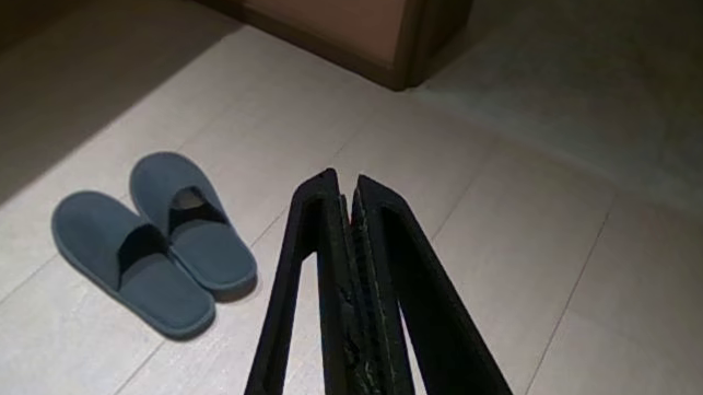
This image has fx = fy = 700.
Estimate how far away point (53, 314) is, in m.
0.87
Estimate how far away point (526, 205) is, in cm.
107.1
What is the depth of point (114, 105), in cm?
114.2
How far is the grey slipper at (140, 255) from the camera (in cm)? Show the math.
Physical size ≈ 10.2 cm
Opposite edges: (110, 295), (160, 231)
Size in pixels = √((160 - 110)² + (295 - 231)²) = 81 px
Depth = focal length × physical size / size in pixels = 700 × 10.2 / 81 = 88.1 cm
